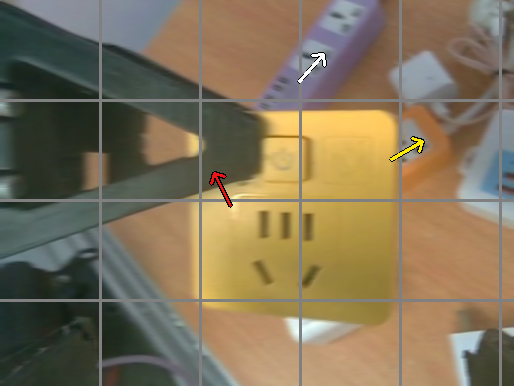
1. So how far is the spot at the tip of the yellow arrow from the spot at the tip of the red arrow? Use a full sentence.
Between the spot at the tip of the yellow arrow and the spot at the tip of the red arrow, the distance is 264 millimeters.
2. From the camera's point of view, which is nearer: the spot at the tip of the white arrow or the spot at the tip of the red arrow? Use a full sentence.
Between the spot at the tip of the red arrow and the spot at the tip of the white arrow, the nearer to the camera turns out to be the spot at the tip of the red arrow.
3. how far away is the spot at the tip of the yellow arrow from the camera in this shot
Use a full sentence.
From the viewpoint of this photo, the spot at the tip of the yellow arrow is 339 millimeters away.
